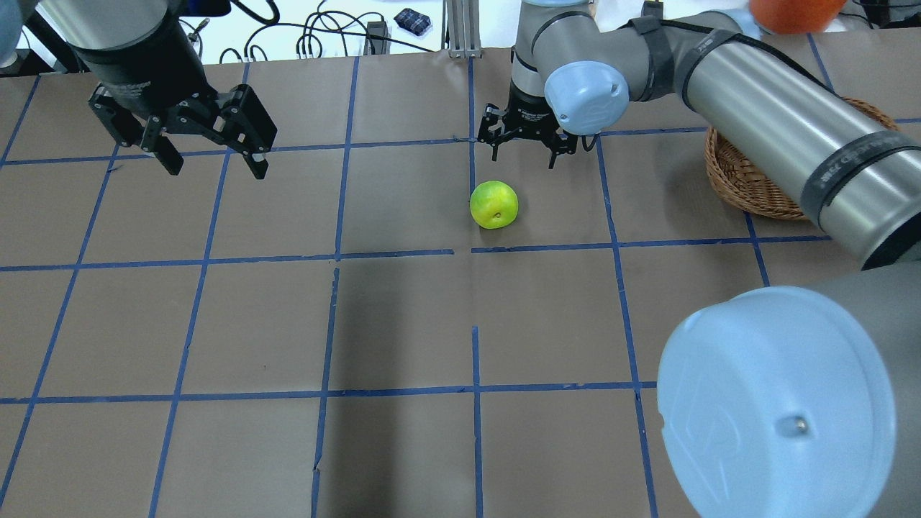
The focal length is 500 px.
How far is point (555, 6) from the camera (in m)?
0.532
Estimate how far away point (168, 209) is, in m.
0.952
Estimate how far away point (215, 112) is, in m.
0.436
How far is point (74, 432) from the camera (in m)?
0.796
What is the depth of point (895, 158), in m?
0.328
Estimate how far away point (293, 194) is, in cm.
95.4
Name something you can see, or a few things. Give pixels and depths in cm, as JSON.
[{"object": "orange round object", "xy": [785, 16], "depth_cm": 109.7}, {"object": "dark blue checkered pouch", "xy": [414, 23], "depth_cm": 121.0}, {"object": "aluminium frame post", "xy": [463, 16], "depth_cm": 97.3}]
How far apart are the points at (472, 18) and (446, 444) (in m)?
0.777
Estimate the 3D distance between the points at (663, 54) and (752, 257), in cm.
49.1
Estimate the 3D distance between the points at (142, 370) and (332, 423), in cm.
33.8
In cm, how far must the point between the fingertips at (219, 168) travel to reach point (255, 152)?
6.5
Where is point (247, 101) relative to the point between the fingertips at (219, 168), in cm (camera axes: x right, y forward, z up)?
6.5, -8.5, 4.3
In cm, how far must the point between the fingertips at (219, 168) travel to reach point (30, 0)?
26.4
